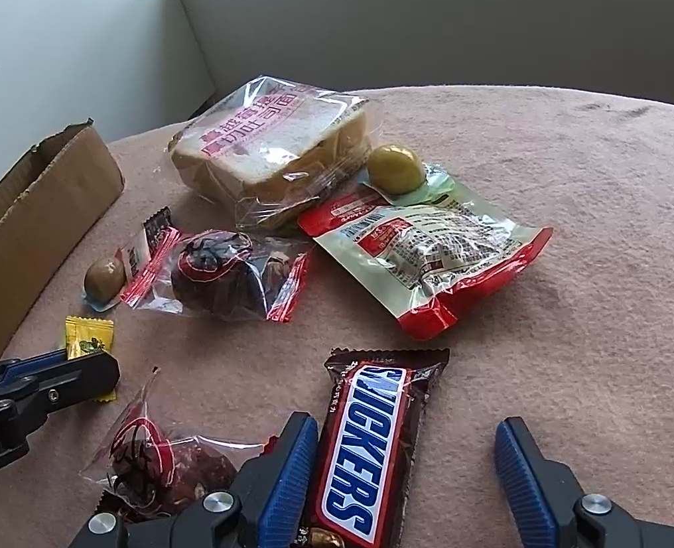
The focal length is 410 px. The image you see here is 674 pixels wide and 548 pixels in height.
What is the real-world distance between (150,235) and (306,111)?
114mm

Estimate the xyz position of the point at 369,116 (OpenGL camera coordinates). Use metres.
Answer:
(0.015, 0.084, -0.206)

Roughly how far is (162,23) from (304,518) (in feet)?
2.666

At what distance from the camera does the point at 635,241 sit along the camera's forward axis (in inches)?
5.72

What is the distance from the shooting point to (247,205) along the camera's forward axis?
0.178m

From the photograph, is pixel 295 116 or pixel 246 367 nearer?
pixel 246 367

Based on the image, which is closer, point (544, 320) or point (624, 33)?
point (544, 320)

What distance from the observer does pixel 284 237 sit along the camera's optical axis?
0.640 feet

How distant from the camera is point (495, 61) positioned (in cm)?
60.7

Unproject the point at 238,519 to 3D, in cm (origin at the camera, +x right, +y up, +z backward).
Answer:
(-2.2, -4.9, -7.2)

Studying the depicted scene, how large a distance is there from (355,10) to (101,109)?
44.3 centimetres

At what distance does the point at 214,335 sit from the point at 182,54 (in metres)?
0.733

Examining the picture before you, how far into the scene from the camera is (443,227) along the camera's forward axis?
160 mm

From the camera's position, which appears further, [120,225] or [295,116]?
[120,225]

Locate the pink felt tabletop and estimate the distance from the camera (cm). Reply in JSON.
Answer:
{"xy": [633, 273], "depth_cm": 13.6}

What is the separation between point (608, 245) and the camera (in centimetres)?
14.8

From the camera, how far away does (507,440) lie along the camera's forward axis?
0.096 m

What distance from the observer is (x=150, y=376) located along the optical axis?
0.546 ft
